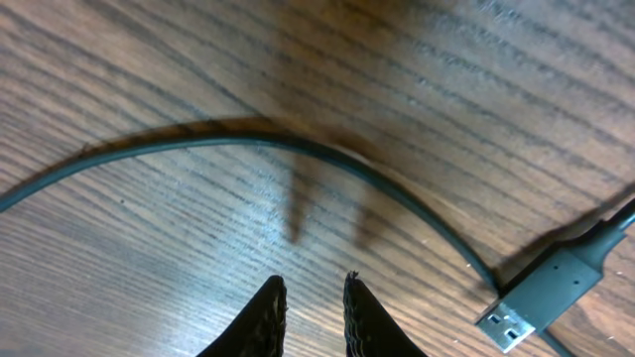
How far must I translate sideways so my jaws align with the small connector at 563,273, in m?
right 0.072
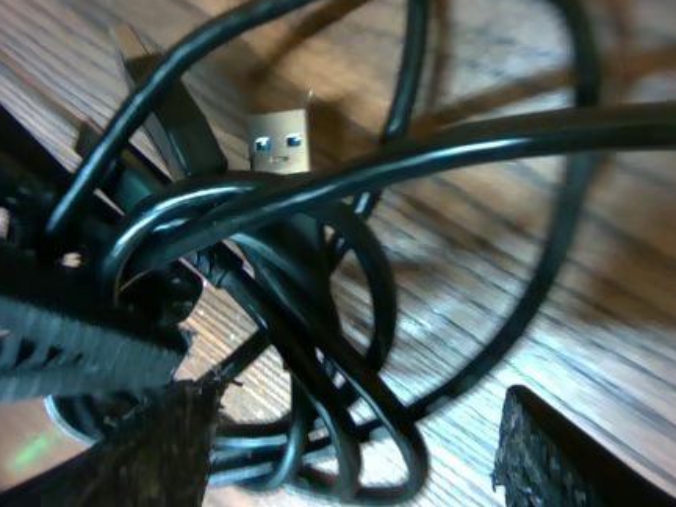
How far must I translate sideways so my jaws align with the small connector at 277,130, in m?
left 0.016
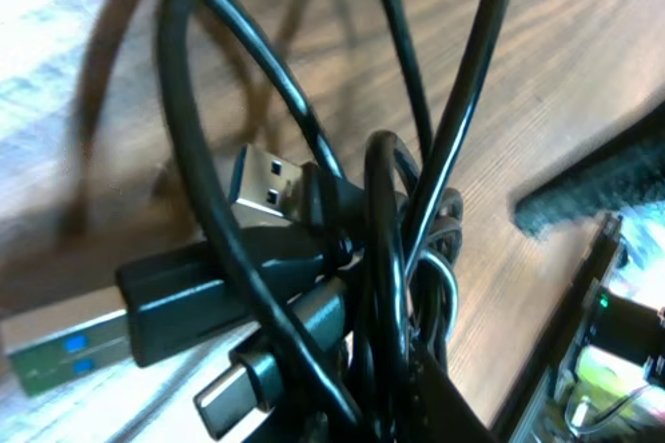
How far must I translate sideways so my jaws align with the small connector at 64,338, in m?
left 0.043
